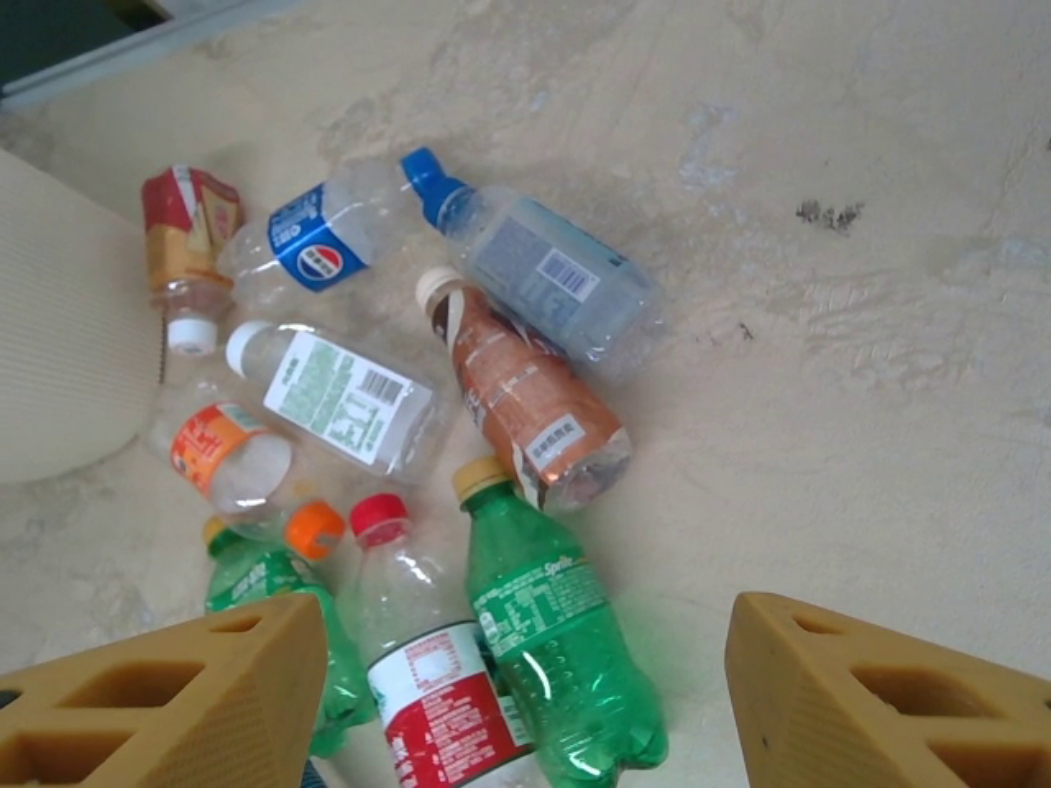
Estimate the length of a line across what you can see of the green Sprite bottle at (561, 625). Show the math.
Actual size ≈ 5.8 cm
Edges: (494, 660), (608, 602)
Apparent size = √((608 - 494)² + (660 - 602)²) = 128 px
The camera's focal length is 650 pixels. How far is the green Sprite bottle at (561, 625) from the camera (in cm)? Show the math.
Distance = focal length × actual size / apparent size = 650 × 5.8 / 128 = 29.5 cm
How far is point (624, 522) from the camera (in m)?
0.34
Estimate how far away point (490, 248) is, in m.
0.35
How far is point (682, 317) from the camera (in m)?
0.35
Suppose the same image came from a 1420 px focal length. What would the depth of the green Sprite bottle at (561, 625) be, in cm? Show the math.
Distance = focal length × actual size / apparent size = 1420 × 5.8 / 128 = 64.3 cm
